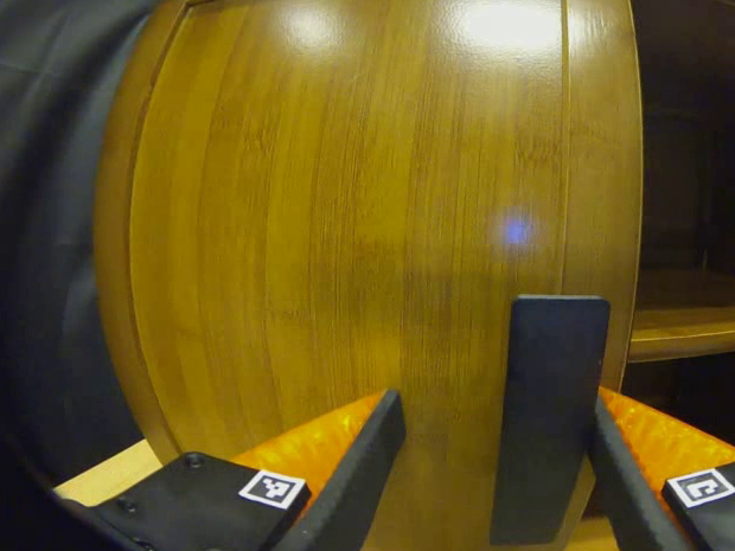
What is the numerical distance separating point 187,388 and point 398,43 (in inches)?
8.95

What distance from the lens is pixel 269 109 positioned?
0.154 metres

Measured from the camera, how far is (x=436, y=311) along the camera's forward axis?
15.1 centimetres

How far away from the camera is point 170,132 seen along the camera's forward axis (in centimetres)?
16.8

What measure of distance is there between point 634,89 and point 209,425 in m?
0.298

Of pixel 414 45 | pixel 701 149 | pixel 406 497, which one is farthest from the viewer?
pixel 701 149

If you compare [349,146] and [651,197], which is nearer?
[349,146]

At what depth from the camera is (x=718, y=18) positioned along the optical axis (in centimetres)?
10.7

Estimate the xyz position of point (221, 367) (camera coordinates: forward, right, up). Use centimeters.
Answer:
(18.5, -7.9, -5.6)

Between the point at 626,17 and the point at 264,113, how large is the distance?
0.179 meters

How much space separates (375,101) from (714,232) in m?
0.519

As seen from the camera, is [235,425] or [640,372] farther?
[640,372]

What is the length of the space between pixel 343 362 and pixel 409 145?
0.108 meters

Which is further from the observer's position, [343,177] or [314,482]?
[343,177]

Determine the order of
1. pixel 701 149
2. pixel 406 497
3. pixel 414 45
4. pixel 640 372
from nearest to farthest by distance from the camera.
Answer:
pixel 414 45 < pixel 406 497 < pixel 701 149 < pixel 640 372

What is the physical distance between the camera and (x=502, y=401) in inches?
5.98

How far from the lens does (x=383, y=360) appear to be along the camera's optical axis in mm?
161

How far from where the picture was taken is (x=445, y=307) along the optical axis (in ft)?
0.493

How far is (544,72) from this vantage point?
4.85 inches

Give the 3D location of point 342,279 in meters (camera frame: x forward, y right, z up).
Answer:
(0.158, -0.011, -0.002)

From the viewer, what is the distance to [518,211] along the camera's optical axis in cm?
13.6

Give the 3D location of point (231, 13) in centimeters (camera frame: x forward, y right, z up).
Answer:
(15.3, -9.0, 15.1)

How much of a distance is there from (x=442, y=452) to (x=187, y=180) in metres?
0.189
